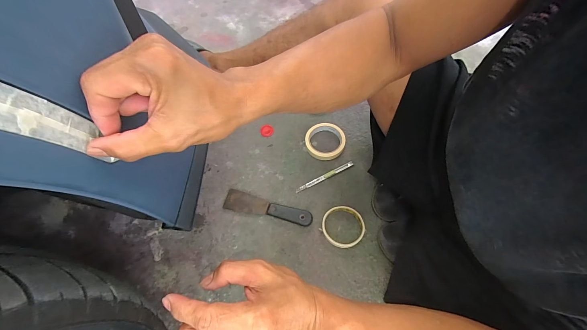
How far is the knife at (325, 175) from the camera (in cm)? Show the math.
Edge pixels: (295, 191), (353, 162)
Physical span parallel to the image plane ≈ 15.0 cm
Apparent span = √((353 − 295)² + (191 − 162)²) = 65 px
Focal length ≈ 250 px
Distance = focal length × physical span ÷ apparent span = 250 × 15.0 ÷ 65 = 57.7 cm
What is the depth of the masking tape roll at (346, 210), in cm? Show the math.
Edge pixels: (320, 228), (365, 228)
Physical span parallel to the image plane ≈ 9.4 cm
Apparent span = 365 − 320 = 45 px
Distance = focal length × physical span ÷ apparent span = 250 × 9.4 ÷ 45 = 52.2 cm
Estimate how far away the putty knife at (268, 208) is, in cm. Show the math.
Edge pixels: (225, 198), (312, 221)
Physical span parallel to the image plane ≈ 19.7 cm
Apparent span = √((312 − 225)² + (221 − 198)²) = 90 px
Distance = focal length × physical span ÷ apparent span = 250 × 19.7 ÷ 90 = 54.7 cm
